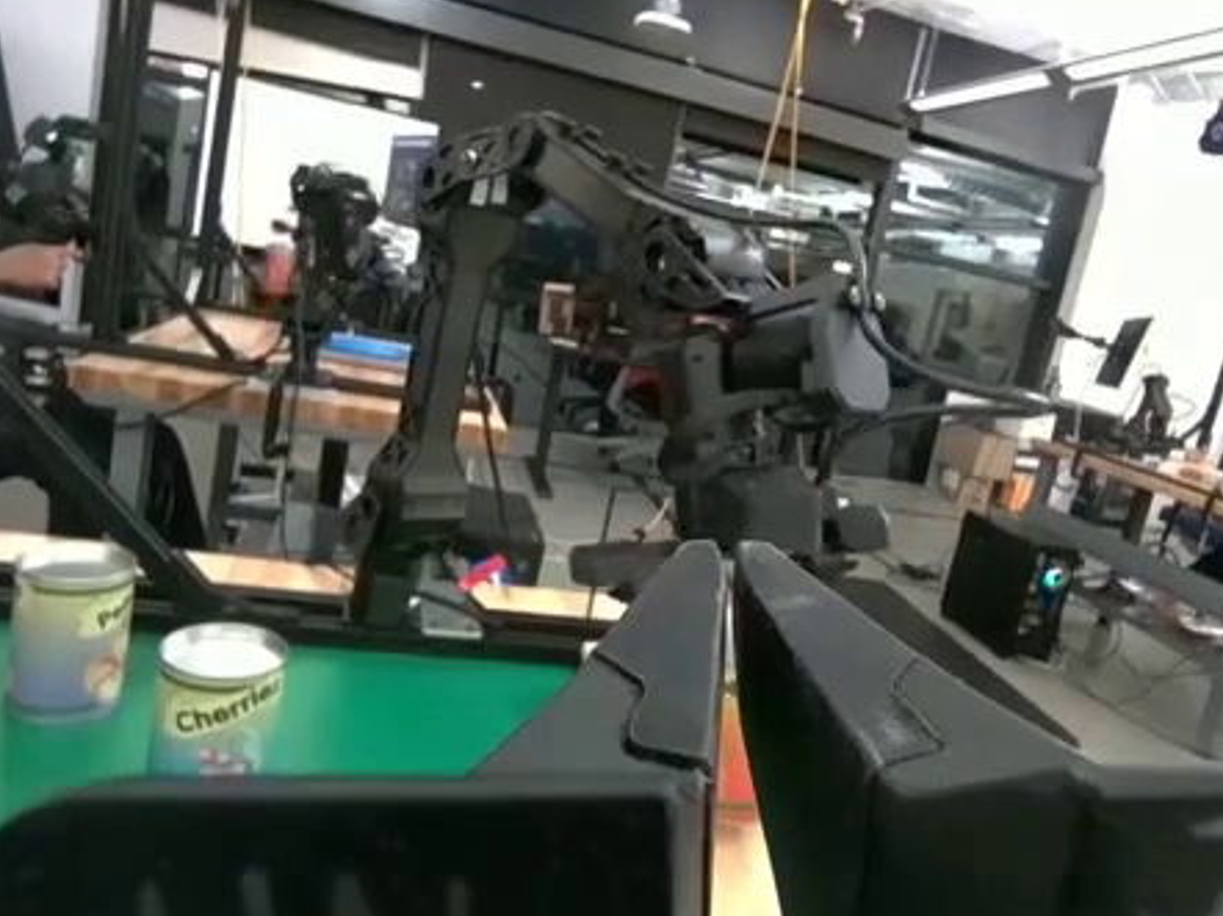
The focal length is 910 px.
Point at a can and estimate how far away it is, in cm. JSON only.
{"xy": [225, 660], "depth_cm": 49.0}
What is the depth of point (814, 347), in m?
0.461
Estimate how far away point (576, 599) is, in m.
0.909
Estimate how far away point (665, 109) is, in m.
4.693
